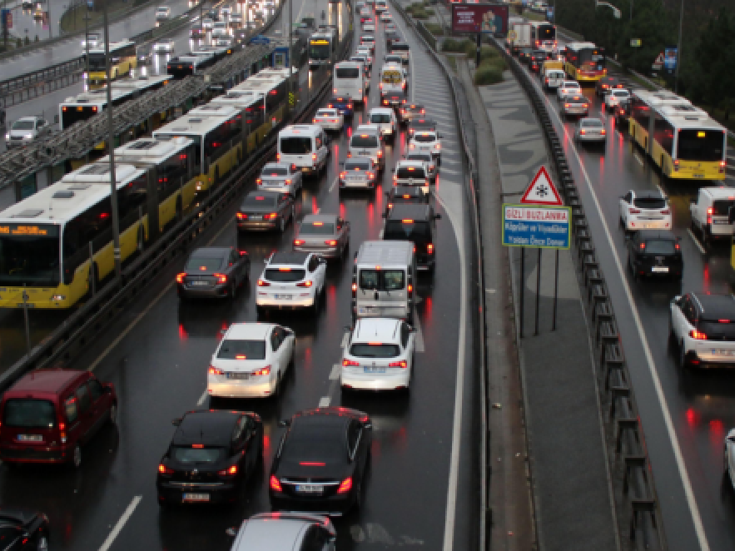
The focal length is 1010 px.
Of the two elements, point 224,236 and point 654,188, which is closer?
point 224,236

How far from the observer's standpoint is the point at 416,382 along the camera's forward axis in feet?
74.3

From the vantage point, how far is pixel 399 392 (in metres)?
21.8

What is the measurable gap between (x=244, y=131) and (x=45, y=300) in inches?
883

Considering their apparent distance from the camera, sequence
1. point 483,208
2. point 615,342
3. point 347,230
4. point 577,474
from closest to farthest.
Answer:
point 577,474
point 615,342
point 347,230
point 483,208

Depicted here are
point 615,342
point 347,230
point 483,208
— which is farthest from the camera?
point 483,208

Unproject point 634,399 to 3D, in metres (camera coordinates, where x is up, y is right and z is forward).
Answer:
(-2.44, 5.23, 19.69)

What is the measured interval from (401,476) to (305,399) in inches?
165

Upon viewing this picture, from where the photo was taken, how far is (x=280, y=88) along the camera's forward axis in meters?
57.7

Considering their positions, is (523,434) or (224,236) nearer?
(523,434)

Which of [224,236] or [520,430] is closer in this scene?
[520,430]

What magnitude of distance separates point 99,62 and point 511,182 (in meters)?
47.2

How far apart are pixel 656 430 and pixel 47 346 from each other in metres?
13.2

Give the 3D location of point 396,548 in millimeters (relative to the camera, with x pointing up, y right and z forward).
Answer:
(-4219, 451, 15607)

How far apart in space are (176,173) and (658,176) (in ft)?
69.9

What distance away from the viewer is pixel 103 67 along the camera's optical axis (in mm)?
79438

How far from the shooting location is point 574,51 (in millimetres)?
77791

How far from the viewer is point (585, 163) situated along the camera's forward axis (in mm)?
46948

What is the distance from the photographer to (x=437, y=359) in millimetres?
24066

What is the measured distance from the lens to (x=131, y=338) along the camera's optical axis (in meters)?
25.6

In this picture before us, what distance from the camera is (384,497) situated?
56.8 ft

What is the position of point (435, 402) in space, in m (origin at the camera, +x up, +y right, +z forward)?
(-2.70, 1.45, 21.49)

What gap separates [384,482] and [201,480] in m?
3.36
